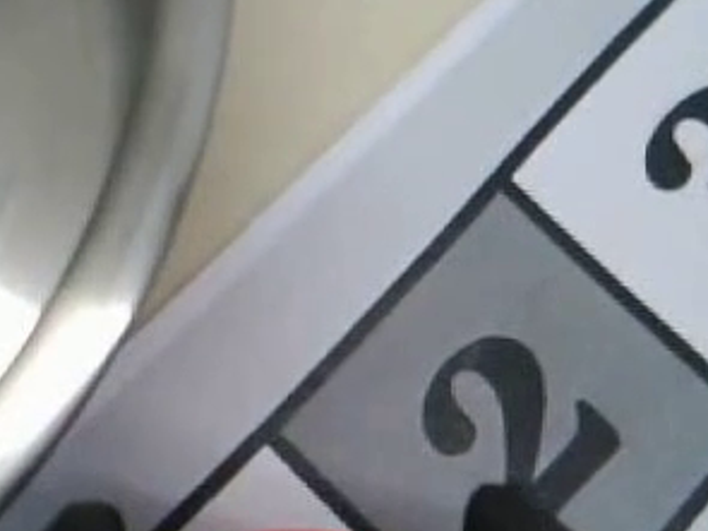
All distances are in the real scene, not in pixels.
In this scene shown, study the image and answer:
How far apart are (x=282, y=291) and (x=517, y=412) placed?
34 mm

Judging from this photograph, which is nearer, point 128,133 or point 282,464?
point 128,133

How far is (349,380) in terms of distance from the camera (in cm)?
15.4

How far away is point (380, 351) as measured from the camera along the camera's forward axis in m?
0.155

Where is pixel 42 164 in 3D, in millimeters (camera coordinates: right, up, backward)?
(-42, 14, -155)

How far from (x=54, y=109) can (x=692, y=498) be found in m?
0.097

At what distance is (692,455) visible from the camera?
15.5 centimetres

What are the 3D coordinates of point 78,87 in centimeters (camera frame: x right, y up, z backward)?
(-3.7, 2.4, -15.7)

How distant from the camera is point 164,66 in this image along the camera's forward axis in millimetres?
115

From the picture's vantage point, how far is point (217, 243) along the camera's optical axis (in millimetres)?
157

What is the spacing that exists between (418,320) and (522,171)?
0.025 meters

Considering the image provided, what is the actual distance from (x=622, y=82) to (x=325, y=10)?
0.041 meters

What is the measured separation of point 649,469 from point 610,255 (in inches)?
1.11

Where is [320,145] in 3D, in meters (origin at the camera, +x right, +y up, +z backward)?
(-0.005, 0.016, -0.161)

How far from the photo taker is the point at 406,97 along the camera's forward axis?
163 mm

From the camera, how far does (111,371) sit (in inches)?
5.98

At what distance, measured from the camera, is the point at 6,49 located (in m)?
0.159

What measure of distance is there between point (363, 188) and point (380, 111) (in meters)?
0.011

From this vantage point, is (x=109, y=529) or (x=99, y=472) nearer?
(x=109, y=529)

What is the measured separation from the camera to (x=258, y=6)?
6.48 inches

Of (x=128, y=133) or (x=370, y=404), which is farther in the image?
(x=370, y=404)
